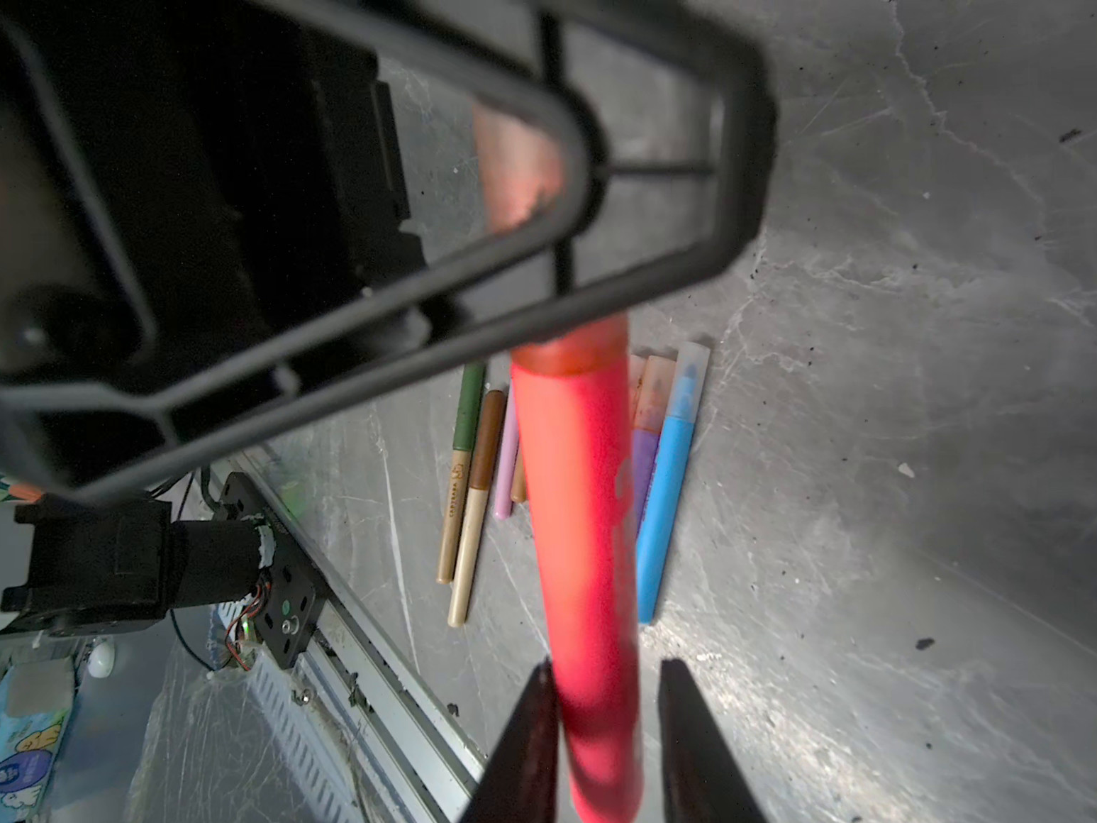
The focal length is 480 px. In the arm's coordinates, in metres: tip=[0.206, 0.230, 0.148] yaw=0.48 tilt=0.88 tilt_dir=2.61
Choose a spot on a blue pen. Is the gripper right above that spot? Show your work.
Blue pen: pixel (676, 438)
Going straight down, the gripper lands at: (600, 683)
Error right in the image: about -0.036 m, ignoring height (the point only appears right of the landing spot because of the viewpoint)
Error up in the image: about 0.070 m
Image right, in the arm's axes = (cos(yaw), sin(yaw)) = (cos(0.48), sin(0.48)) = (0.887, 0.462)
Image up, in the arm's axes = (-sin(yaw), cos(yaw)) = (-0.462, 0.887)
Move = error right * image right + error up * image up = -0.036 * (0.887, 0.462) + 0.070 * (-0.462, 0.887) = (-0.064, 0.045) m
New position = tip + move = (0.206, 0.230) + (-0.064, 0.045) = (0.142, 0.275) m
Length of the move = sqrt((-0.064)^2 + 0.045^2) = 0.078 m
Lined up (within 0.02 m)? 0.078 >= 0.02, so no
